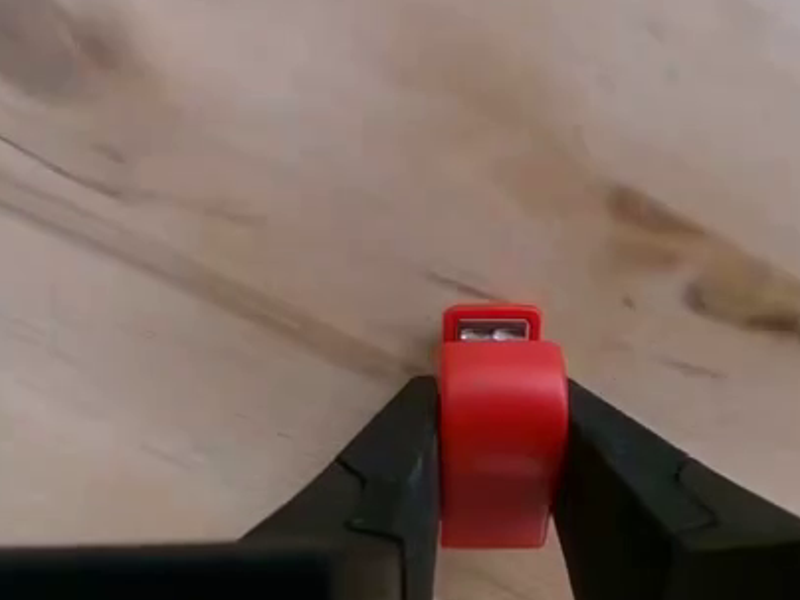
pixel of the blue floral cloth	no blue floral cloth visible
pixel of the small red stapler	(500, 428)
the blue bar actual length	not in the image
